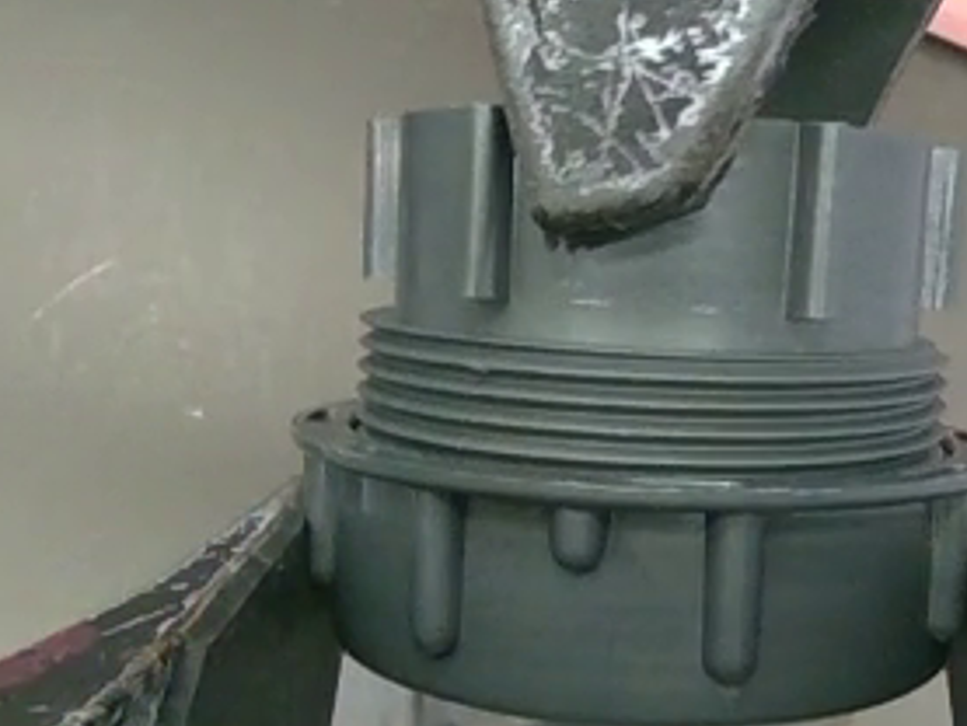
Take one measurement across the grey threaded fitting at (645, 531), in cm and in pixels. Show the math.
True size ~ 3.9 cm
Opposite edges: (636, 720), (660, 228)
Apparent size = sqrt((660 - 636)**2 + (720 - 228)**2) = 493 px
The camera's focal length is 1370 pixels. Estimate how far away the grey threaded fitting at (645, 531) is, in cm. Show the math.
Distance = focal length * true size / apparent size = 1370 * 3.9 / 493 = 10.8 cm
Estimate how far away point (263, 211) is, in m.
0.413
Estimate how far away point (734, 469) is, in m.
0.107
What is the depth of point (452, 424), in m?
0.112
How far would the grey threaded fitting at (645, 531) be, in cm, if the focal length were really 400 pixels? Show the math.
Distance = focal length * true size / apparent size = 400 * 3.9 / 493 = 3.2 cm
